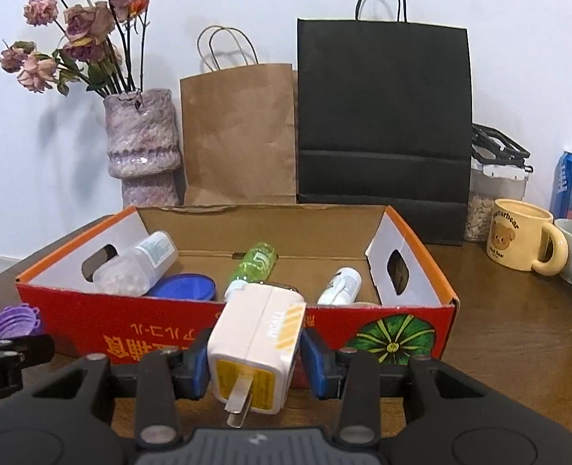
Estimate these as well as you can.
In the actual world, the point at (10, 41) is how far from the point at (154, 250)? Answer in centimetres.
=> 88.3cm
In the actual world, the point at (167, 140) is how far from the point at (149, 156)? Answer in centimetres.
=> 4.5cm
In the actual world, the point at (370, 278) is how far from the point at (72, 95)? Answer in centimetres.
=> 73.9cm
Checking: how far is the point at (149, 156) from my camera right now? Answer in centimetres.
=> 52.1cm
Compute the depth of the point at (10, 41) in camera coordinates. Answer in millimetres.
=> 586mm
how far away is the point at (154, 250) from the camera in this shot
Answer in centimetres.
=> 32.7cm
